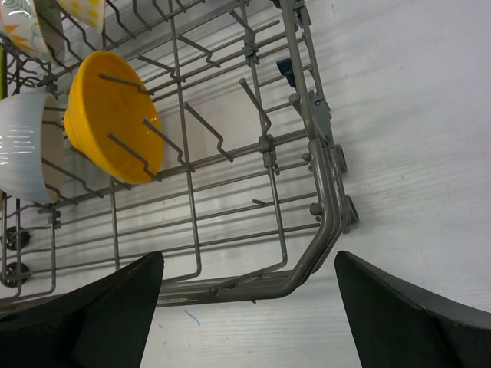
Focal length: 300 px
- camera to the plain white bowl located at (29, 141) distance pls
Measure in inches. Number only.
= 11.0
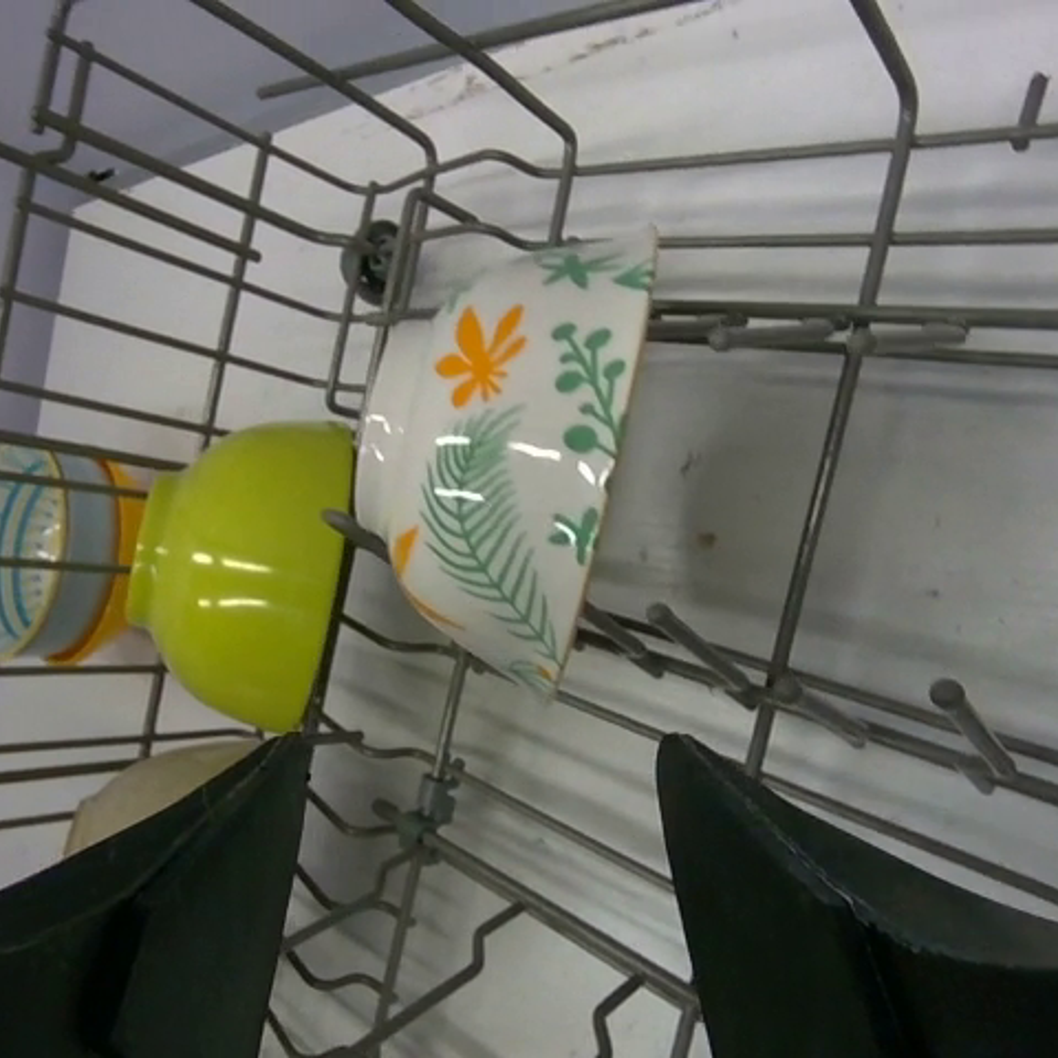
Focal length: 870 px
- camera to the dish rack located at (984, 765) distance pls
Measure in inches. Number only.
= 7.8
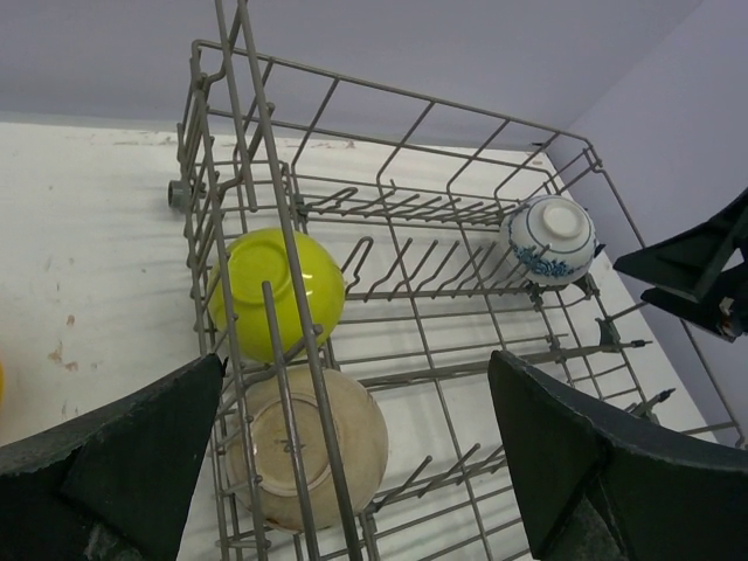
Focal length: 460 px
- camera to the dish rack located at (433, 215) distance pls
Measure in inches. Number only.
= 23.3
